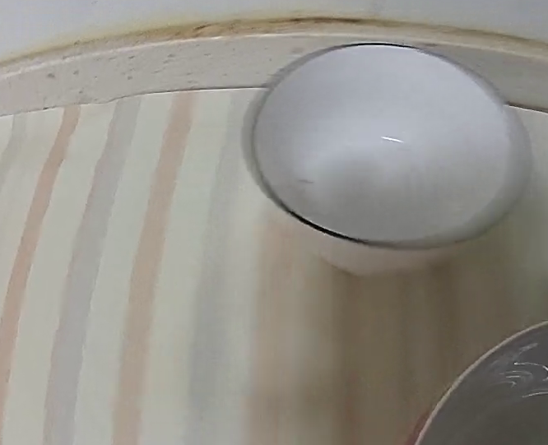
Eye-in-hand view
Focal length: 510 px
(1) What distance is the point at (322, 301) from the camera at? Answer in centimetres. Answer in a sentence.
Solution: In this image, the depth of the point at (322, 301) is roughly 22.2 centimetres.
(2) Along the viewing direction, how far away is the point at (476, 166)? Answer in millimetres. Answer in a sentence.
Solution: From where the picture was taken, the point at (476, 166) is about 215 millimetres away.
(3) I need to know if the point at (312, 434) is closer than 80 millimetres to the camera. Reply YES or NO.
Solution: NO.
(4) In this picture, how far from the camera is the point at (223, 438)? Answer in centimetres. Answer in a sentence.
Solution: The range from the camera to the point at (223, 438) is 19.5 centimetres.
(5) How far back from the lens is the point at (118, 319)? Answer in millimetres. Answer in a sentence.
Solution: Seen from the camera, the point at (118, 319) lies at a depth of 228 millimetres.
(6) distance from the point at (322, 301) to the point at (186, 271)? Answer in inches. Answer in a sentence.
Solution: Between the point at (322, 301) and the point at (186, 271), the distance is 2.6 inches.
